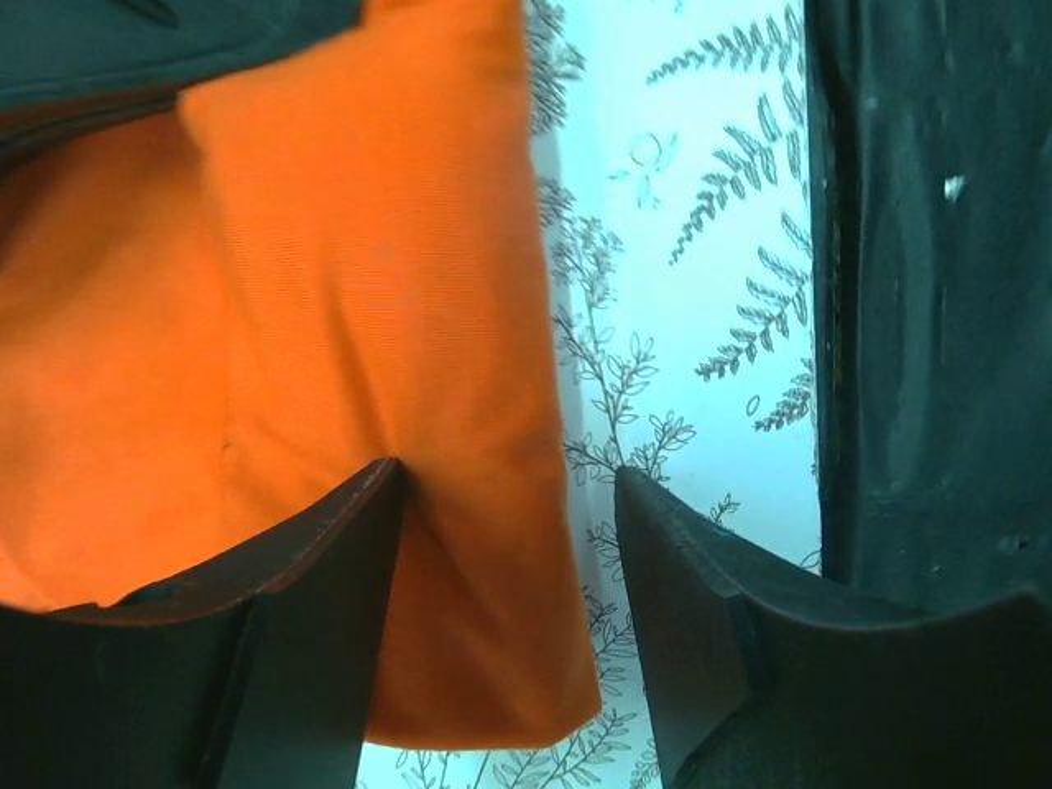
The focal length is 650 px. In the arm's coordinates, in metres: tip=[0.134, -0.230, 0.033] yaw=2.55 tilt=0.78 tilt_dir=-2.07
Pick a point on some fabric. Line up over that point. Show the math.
Fabric: pixel (260, 280)
Going straight down, the gripper lands at: (507, 478)
Offset right in the picture ≈ -0.053 m
Offset up in the picture ≈ 0.044 m
Picture right, in the arm's axes = (cos(yaw), sin(yaw)) = (cos(2.55), sin(2.55)) = (-0.830, 0.558)
Picture up, in the arm's axes = (-sin(yaw), cos(yaw)) = (-0.558, -0.830)
Move = offset right × picture right + offset up × picture up = -0.053 × (-0.830, 0.558) + 0.044 × (-0.558, -0.830) = (0.019, -0.066) m
Target = tip + move = (0.134, -0.230) + (0.019, -0.066) = (0.153, -0.296) m
Length of the move = √(0.019² + (-0.066)²) = 0.069 m
Lined up before the move (within 0.02 m)? 0.069 ≥ 0.02, so no
